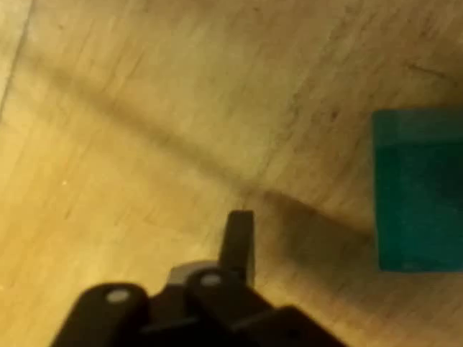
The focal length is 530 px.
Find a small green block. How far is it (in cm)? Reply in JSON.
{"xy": [447, 151], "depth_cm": 15.0}
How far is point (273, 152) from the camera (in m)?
0.202
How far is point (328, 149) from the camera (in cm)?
19.8
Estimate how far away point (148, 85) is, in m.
0.198
